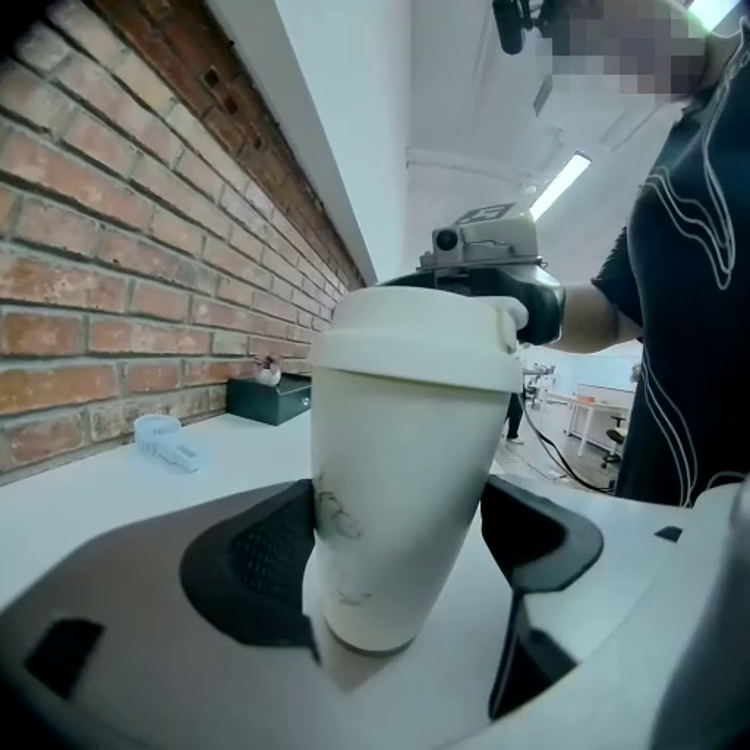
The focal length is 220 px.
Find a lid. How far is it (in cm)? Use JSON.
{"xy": [390, 331], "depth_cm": 5.5}
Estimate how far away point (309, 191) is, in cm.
57.0
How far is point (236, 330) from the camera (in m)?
0.433
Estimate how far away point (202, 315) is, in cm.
33.1
